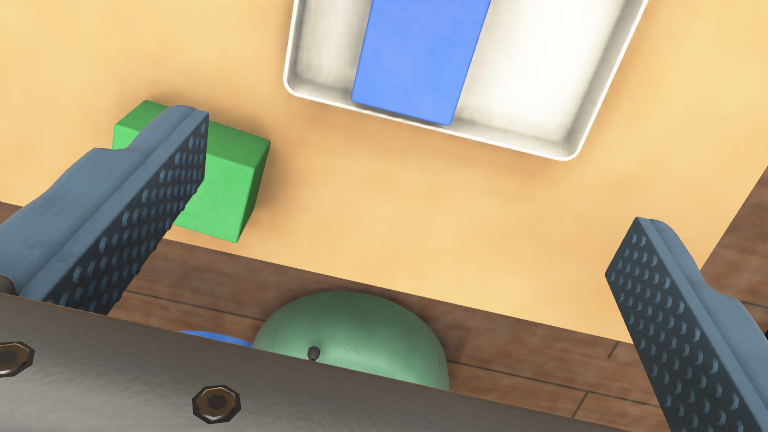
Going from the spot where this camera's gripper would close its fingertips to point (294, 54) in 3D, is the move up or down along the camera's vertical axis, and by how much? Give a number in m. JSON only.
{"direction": "up", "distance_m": 0.090}

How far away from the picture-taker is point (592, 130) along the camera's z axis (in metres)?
0.370

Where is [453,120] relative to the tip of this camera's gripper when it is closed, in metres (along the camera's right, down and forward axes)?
(0.034, -0.054, 0.207)

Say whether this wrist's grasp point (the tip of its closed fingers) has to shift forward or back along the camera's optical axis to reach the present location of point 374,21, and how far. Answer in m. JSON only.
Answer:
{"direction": "forward", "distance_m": 0.144}

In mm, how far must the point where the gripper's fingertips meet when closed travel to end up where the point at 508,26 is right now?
223

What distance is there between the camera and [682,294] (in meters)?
0.123

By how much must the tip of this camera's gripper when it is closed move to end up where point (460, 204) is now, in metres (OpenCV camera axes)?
(0.044, -0.003, 0.251)

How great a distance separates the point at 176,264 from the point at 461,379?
2.668 ft

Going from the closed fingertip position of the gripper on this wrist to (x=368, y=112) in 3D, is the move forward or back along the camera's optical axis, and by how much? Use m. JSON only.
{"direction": "forward", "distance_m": 0.189}

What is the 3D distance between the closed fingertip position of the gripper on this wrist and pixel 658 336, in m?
0.065

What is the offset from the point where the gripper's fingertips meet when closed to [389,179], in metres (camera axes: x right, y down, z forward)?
(-0.005, -0.020, 0.245)

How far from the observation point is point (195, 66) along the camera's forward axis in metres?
0.364

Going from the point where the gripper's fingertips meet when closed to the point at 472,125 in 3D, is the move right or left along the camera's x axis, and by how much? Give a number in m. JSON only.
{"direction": "right", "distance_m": 0.046}

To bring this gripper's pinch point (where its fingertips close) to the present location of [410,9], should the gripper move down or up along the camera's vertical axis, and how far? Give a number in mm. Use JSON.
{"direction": "up", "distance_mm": 99}

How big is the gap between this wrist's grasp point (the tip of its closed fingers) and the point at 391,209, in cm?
25.7

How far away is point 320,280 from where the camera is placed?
145.2 centimetres

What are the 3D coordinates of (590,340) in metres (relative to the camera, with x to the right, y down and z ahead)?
(0.531, 0.320, 1.499)

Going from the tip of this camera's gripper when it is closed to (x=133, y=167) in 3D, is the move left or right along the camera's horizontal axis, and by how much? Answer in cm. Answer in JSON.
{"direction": "left", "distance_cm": 5.7}

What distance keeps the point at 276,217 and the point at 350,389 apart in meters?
0.362

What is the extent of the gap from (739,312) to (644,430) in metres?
1.777
